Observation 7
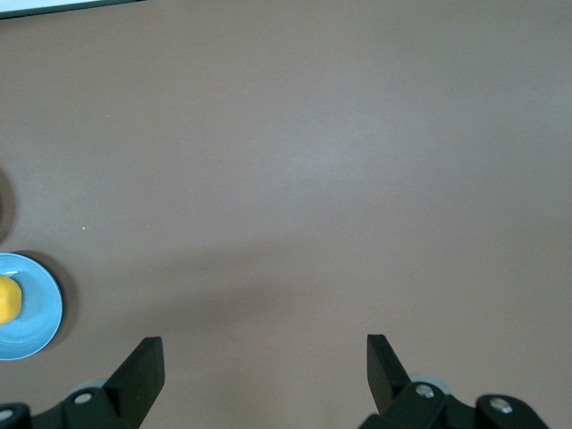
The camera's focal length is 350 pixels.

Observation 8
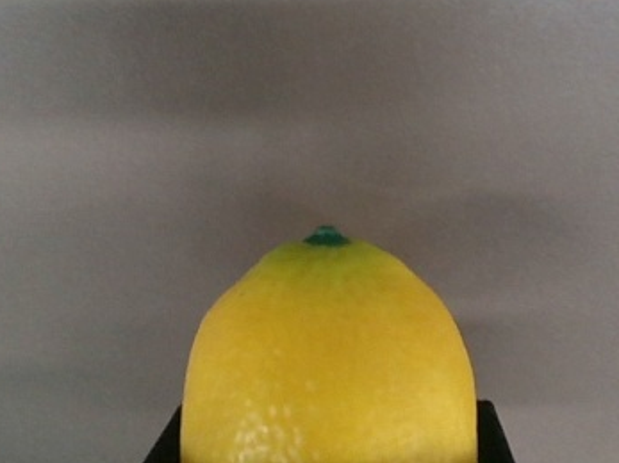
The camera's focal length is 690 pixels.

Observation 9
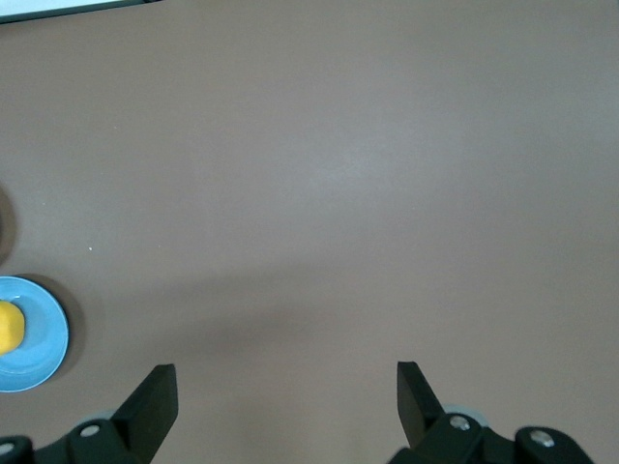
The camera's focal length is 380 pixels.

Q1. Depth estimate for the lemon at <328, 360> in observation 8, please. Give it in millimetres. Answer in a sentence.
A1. That's 125 mm.

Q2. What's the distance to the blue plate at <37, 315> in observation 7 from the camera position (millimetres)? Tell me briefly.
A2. Roughly 638 mm from the viewpoint.

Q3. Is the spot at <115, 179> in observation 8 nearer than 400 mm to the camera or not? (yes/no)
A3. yes

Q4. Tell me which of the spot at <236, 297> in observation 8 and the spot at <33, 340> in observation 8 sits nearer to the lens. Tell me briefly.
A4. the spot at <236, 297> in observation 8

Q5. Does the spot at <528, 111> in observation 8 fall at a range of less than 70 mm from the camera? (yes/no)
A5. no

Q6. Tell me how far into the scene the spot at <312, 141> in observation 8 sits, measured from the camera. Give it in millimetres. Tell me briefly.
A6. 166 mm.

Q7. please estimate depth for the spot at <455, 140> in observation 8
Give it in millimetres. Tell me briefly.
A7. Somewhere near 162 mm.

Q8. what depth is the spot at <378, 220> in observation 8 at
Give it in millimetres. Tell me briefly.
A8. Roughly 171 mm.

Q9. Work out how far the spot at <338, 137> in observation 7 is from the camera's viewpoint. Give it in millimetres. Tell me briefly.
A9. About 637 mm.

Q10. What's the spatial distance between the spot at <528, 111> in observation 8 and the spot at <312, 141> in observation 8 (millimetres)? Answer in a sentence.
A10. It comes to 52 mm.

